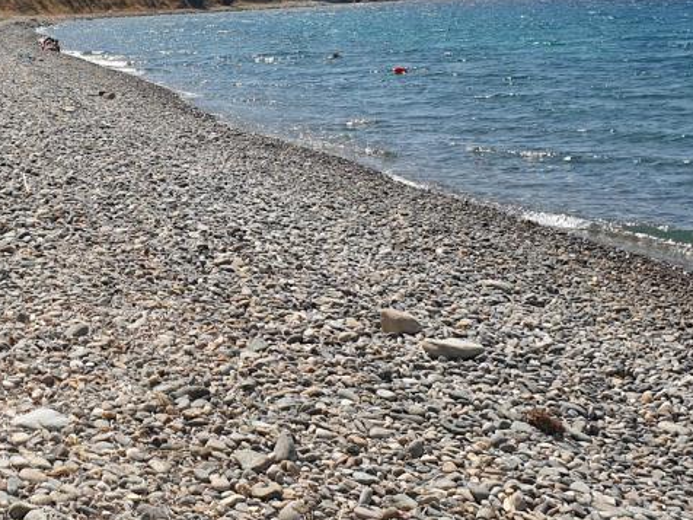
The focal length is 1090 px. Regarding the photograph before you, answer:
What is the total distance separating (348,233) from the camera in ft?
48.8

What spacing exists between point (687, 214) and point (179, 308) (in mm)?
12815

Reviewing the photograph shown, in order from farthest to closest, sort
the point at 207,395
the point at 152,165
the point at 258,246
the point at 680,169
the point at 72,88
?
the point at 72,88, the point at 680,169, the point at 152,165, the point at 258,246, the point at 207,395

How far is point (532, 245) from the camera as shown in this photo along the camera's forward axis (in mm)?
16321

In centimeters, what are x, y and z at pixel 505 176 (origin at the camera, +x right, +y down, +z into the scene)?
(317, -173, 2382)

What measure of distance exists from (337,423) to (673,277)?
873 cm

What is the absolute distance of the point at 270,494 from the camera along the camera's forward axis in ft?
21.2

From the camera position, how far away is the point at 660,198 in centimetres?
2191

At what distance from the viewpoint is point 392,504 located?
21.6ft

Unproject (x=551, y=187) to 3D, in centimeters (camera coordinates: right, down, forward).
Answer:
(386, -144, 2268)

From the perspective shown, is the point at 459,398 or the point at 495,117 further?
the point at 495,117

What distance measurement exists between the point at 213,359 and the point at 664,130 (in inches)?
999

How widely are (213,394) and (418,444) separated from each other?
147 centimetres

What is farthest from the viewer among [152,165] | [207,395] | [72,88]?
[72,88]

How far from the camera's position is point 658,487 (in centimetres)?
791

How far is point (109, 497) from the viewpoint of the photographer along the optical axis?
6.04 metres

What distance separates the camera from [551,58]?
63531mm

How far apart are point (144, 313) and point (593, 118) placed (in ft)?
89.1

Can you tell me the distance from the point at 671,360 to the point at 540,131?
20838 millimetres

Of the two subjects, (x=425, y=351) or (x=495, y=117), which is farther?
(x=495, y=117)

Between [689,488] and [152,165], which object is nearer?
[689,488]

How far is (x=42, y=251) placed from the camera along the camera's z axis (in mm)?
11096

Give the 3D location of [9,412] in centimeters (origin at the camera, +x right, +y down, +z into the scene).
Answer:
(-222, 102, 694)
